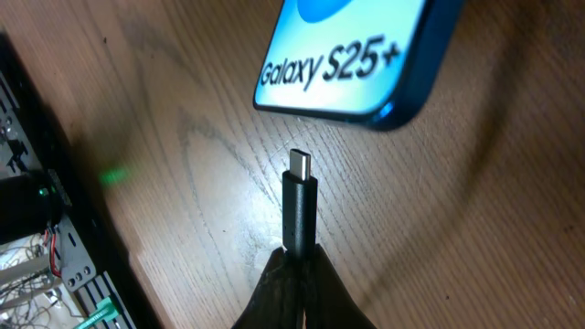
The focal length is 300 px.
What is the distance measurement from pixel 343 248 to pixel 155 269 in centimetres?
20.1

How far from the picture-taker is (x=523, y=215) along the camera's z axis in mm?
156

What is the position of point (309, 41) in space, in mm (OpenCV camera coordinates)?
(6, -35, 86)

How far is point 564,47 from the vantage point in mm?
137

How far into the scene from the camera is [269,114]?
210 millimetres

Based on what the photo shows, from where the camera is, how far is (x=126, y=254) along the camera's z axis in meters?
0.314

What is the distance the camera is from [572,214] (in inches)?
5.78

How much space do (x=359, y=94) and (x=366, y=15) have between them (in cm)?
2.0

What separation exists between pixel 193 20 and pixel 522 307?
28.3 cm

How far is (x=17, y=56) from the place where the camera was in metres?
0.336

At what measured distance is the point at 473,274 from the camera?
17.1 cm

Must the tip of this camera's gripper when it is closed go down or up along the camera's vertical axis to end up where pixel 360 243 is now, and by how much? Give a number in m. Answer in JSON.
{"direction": "down", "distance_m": 0.019}

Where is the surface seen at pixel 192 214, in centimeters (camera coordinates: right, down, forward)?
(-8.6, 4.5, 26.1)

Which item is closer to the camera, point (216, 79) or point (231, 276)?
point (216, 79)

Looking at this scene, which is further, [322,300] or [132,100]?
[132,100]

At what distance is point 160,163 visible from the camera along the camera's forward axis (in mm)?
267

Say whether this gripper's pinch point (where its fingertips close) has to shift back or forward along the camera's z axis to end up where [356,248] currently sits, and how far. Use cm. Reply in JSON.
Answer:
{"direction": "forward", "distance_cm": 10.5}

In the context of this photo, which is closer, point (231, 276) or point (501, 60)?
point (501, 60)

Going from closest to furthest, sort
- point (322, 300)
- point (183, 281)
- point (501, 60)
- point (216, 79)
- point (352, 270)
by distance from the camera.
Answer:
point (322, 300), point (501, 60), point (352, 270), point (216, 79), point (183, 281)

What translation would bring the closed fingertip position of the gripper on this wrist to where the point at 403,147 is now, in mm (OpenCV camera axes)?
(68, -44, 81)

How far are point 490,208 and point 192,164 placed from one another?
21.3 centimetres

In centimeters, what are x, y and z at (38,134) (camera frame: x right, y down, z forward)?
(-27.0, -3.0, 31.5)

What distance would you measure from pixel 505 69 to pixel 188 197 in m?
0.239

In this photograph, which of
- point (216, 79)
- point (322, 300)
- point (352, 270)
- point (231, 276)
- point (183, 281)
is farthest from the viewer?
point (183, 281)

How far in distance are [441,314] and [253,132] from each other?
0.564ft

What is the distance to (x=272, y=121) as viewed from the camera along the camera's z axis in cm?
21.0

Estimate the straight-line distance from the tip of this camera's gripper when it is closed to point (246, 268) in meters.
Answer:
0.163
